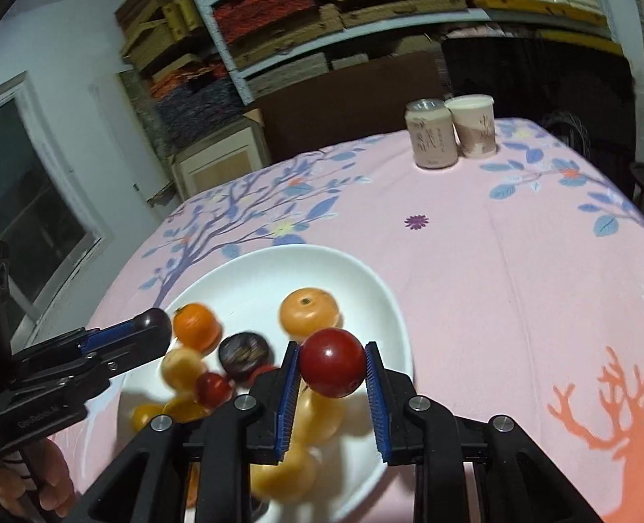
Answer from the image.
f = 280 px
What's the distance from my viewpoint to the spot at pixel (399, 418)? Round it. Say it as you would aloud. Three inches.
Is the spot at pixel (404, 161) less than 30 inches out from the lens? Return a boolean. True
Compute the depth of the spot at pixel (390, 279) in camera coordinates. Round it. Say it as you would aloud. Nine inches.
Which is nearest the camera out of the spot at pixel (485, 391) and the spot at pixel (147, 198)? The spot at pixel (485, 391).
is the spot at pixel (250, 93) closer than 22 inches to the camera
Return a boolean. False
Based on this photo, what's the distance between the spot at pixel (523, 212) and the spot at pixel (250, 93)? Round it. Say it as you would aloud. Fifty-four inches.
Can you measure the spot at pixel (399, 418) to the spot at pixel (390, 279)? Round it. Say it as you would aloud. Seven inches.
